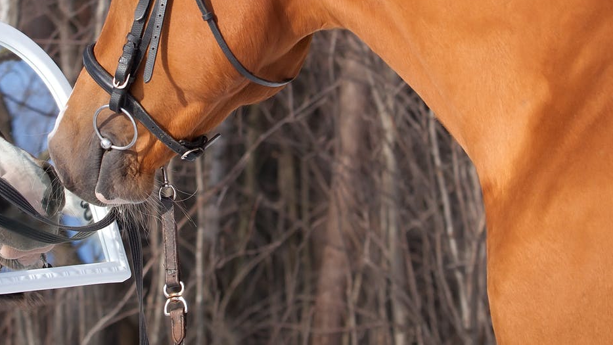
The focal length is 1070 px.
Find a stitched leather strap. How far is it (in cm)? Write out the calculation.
Location: (142, 115)
Edges: (82, 58), (198, 156)
Size in pixels = sqrt((198 - 82)**2 + (156 - 58)**2) = 152 px
Physical size ~ 24.0 cm
Depth = focal length * physical size / size in pixels = 1070 * 24.0 / 152 = 168.9 cm
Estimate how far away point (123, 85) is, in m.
1.650
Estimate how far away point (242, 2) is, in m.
1.602
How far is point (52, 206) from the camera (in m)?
1.888
